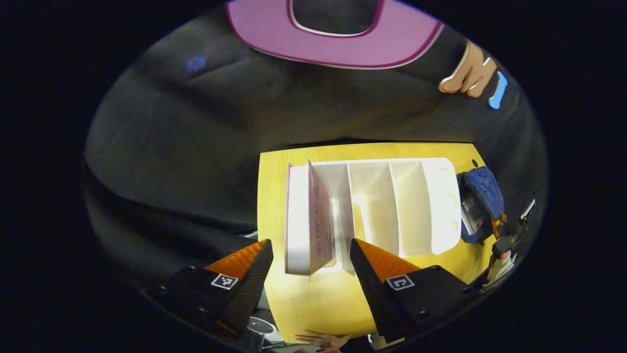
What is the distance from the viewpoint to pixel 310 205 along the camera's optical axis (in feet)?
0.749

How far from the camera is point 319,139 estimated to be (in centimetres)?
46.3

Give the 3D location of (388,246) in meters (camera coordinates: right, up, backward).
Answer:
(0.154, -0.161, -0.273)

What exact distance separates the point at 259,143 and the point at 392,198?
385mm

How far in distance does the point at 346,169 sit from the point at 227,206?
46.0cm

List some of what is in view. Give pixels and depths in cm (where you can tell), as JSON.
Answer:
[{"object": "pink book", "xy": [308, 220], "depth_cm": 21.2}, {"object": "white bookshelf", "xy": [387, 205], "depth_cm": 29.0}, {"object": "bag", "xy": [479, 203]}, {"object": "yellow table", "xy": [318, 299]}]

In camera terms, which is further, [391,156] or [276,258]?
[391,156]

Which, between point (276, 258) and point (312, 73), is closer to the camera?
point (312, 73)

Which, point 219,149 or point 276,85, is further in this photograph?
point 219,149

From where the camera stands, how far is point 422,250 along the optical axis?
0.851ft

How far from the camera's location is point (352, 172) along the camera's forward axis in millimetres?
308

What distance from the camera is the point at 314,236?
22.2 centimetres

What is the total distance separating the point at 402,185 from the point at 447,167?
13.5 cm

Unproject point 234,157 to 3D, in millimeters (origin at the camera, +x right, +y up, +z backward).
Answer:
(-232, 72, -415)

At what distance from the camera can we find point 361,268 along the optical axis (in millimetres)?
101

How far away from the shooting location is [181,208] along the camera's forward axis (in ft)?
1.110

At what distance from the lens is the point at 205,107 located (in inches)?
8.84

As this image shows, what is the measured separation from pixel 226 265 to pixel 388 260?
119 mm
